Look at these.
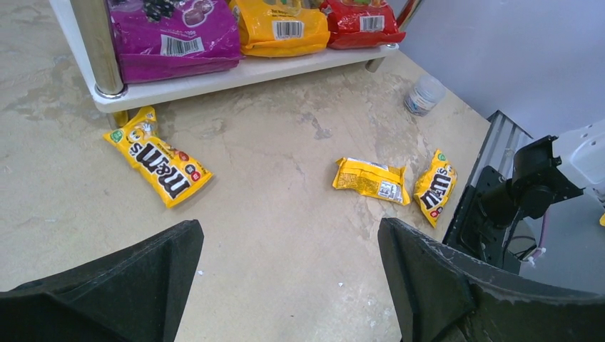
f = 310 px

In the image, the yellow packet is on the left.
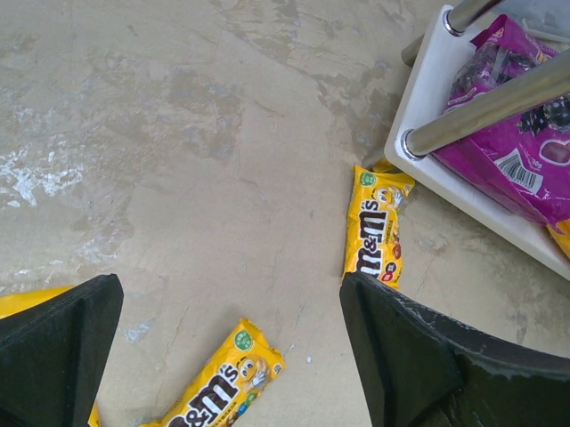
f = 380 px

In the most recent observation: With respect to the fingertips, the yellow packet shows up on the right side of the frame.
